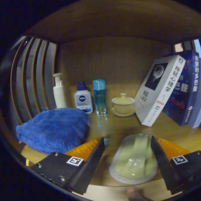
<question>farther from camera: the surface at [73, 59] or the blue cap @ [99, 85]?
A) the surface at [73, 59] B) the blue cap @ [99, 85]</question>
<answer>A</answer>
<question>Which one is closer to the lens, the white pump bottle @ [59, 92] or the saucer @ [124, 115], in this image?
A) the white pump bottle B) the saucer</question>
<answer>B</answer>
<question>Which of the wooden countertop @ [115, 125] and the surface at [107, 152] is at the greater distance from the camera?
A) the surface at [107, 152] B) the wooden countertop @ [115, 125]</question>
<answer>B</answer>
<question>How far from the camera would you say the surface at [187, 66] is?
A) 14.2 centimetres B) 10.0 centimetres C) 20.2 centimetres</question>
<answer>A</answer>
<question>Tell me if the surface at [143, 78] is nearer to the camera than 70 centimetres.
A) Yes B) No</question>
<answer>A</answer>
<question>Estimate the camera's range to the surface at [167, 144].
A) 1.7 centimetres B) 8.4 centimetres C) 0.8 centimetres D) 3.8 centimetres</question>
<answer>B</answer>
